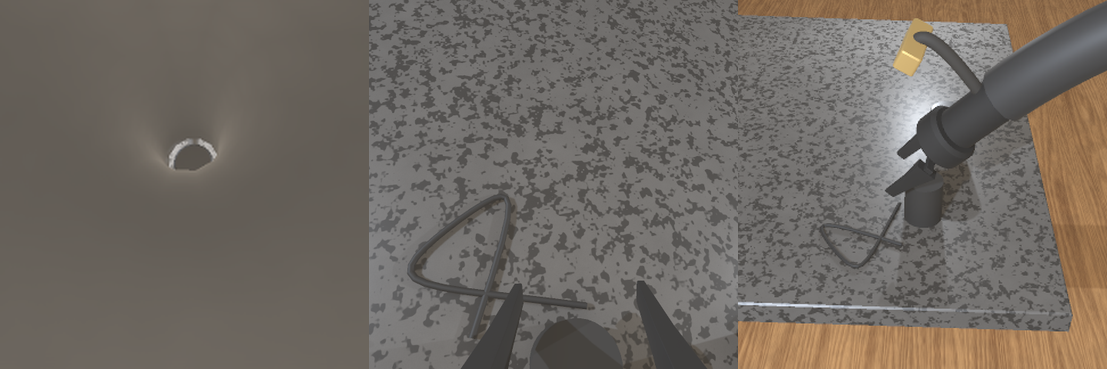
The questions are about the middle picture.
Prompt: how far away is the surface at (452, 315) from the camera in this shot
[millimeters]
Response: 205

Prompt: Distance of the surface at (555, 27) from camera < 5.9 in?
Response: no

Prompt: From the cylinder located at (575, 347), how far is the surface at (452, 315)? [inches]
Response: 3.7

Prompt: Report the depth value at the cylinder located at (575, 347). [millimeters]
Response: 153

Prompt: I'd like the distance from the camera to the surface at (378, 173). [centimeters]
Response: 24.6

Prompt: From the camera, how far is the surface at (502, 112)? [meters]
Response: 0.283

